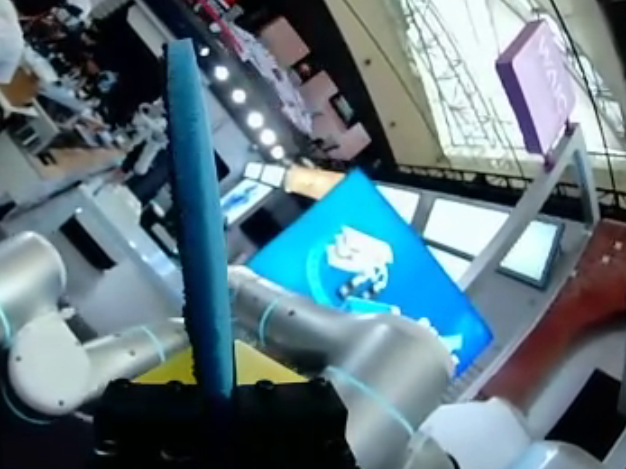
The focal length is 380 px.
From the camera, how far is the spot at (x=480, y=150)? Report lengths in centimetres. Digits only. 534.1
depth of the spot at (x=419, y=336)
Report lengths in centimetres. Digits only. 36.3
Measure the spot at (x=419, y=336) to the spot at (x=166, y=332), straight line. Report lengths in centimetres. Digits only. 36.7
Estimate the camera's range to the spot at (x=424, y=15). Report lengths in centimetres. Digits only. 507.0
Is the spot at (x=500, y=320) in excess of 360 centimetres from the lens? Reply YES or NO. NO
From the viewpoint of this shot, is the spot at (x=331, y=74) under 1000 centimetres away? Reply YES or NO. YES
